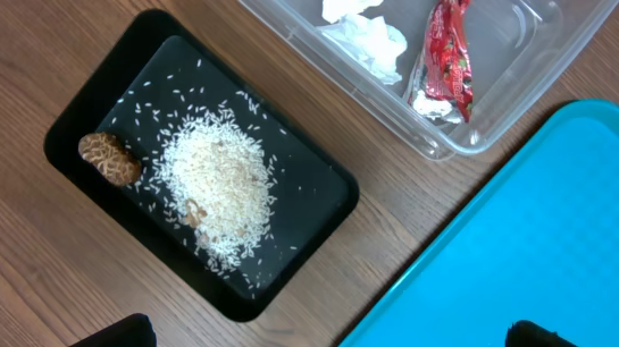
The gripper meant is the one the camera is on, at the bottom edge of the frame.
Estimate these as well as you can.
1. how much distance between gripper fingers and the teal tray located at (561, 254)
Give it in centimetres.
36.8
